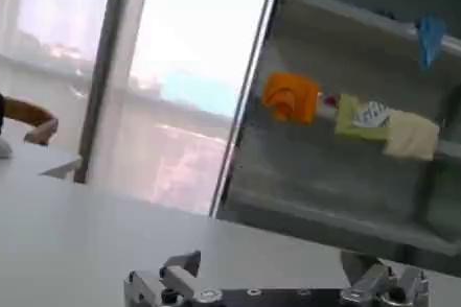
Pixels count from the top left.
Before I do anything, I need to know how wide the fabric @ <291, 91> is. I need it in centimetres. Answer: 17.5cm
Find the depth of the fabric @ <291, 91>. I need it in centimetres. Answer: 113.7cm
